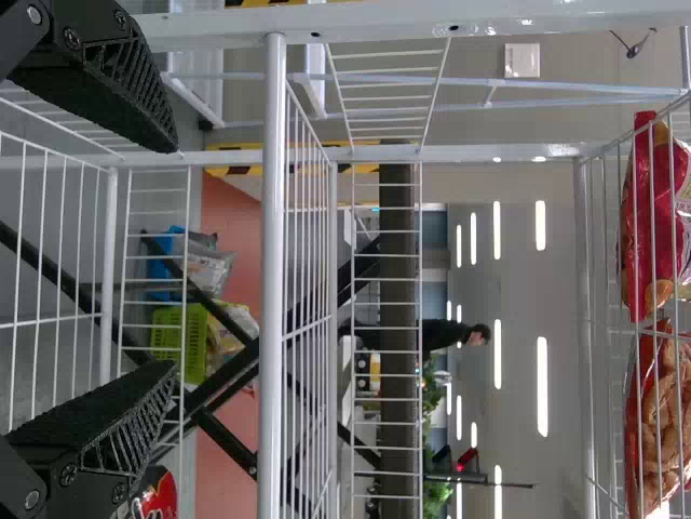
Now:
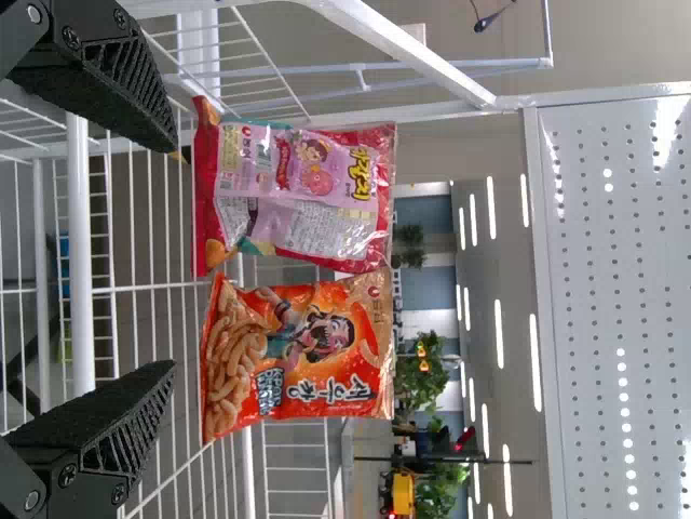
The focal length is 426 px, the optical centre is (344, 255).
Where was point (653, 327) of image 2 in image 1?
hidden
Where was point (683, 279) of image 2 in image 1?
hidden
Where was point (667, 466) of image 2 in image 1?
out of view
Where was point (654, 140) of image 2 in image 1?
hidden
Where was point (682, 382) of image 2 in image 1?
hidden
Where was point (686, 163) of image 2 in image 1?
hidden
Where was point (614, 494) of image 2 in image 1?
out of view
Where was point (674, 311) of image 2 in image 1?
hidden
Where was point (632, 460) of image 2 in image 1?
out of view
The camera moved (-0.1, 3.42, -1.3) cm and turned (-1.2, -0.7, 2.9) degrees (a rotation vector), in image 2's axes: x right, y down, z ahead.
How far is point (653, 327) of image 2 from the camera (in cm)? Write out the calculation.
Same point in image 1: hidden, so can't triangulate
Depth: about 44.5 cm
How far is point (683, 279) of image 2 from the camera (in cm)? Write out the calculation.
Same point in image 1: hidden, so can't triangulate
Depth: about 44.4 cm
